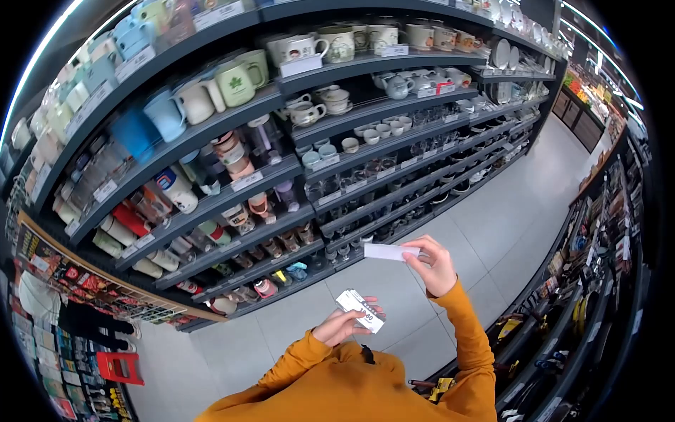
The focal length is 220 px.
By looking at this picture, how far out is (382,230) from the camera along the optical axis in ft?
4.81

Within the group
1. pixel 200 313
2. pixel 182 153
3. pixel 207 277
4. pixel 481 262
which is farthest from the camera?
pixel 481 262

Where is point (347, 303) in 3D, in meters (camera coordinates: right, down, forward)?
(0.022, 0.181, 0.400)

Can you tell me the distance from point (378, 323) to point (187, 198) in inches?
25.05

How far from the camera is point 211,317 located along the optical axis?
124.5 cm

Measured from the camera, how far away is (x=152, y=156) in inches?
15.59

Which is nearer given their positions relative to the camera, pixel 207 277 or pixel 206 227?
pixel 206 227

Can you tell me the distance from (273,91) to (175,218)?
529mm

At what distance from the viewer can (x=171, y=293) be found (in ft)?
2.86

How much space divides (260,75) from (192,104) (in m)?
0.18

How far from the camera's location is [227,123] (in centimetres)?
46.0

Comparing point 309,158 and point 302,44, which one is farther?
point 309,158

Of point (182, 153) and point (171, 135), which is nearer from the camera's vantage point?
point (171, 135)

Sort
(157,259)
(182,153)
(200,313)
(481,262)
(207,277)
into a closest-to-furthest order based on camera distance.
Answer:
(182,153) < (157,259) < (207,277) < (200,313) < (481,262)

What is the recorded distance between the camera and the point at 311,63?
0.43 metres

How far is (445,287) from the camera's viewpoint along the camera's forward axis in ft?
1.05

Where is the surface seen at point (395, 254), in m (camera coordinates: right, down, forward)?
(0.107, 0.079, 0.383)

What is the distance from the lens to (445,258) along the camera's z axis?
12.85 inches

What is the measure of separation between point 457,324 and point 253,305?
1.39 meters

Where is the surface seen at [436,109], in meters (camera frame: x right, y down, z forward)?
(0.462, -0.464, 0.852)

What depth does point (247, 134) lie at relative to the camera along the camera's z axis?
2.111 feet

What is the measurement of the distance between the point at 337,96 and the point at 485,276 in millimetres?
1706

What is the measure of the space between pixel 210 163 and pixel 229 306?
3.623 ft
